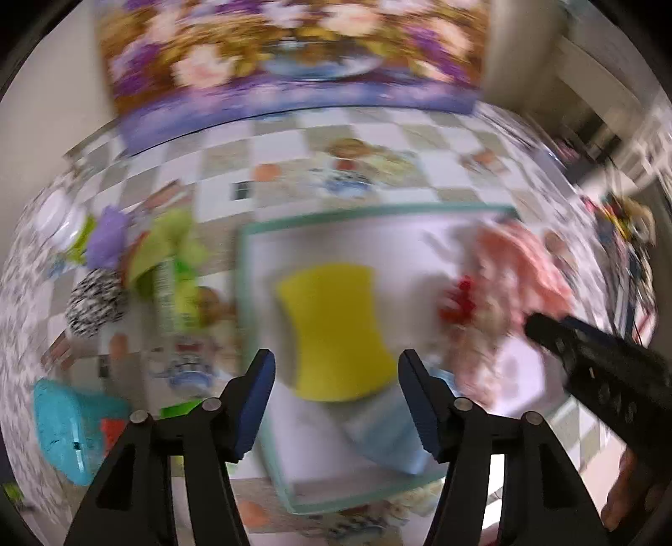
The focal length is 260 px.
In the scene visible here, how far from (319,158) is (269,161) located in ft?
0.189

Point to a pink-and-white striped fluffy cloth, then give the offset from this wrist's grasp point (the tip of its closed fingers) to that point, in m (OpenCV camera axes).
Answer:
[521,269], offset (0.170, -0.052, 0.060)

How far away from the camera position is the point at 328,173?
26.3 cm

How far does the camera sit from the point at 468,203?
23.1cm

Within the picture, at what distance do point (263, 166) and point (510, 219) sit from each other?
0.295 metres

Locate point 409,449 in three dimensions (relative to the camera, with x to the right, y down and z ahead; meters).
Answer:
(0.057, 0.122, 0.162)

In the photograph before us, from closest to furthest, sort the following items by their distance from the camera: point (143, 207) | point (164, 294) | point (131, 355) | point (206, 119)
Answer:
point (164, 294) → point (131, 355) → point (143, 207) → point (206, 119)

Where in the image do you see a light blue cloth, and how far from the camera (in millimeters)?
(386, 437), 167 millimeters

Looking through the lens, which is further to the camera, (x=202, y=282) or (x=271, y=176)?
(x=271, y=176)

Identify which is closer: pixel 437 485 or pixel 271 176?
pixel 437 485

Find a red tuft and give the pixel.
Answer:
[458, 298]

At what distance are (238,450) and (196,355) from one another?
16.0cm

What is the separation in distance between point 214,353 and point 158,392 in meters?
0.073

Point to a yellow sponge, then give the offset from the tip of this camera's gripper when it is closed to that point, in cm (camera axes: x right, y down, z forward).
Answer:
[334, 332], offset (0.0, -0.5, 4.5)

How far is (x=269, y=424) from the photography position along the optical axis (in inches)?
6.93

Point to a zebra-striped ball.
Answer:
(96, 300)

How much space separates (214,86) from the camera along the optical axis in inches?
9.41

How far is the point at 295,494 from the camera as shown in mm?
160

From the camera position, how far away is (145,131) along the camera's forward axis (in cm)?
24.9

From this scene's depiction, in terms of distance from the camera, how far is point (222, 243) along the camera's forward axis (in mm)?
229

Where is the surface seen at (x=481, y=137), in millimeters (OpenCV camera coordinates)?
(240, -246, 318)

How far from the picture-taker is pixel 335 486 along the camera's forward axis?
16.5cm
